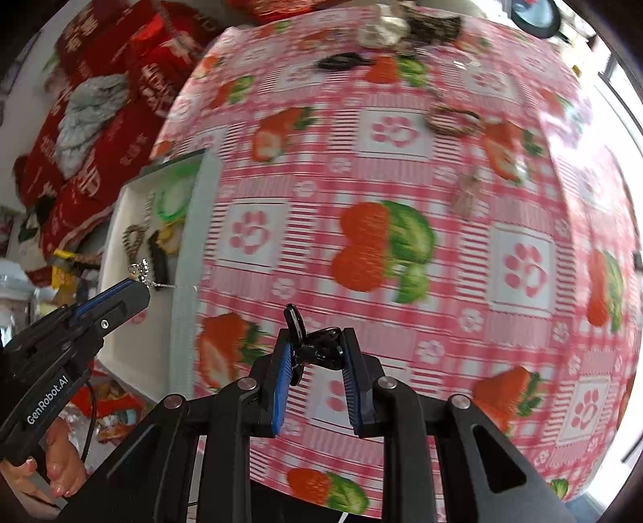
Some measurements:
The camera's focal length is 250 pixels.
Between the black hair clip @ <310, 346> and the tray @ <183, 282>, the nearer to the camera turns out to be the black hair clip.
The distance between the lens and the spot at <148, 155> is 88.1cm.
Depth-wise, the spot at <334, 320> exceeds the spot at <297, 328> by 7.7cm.
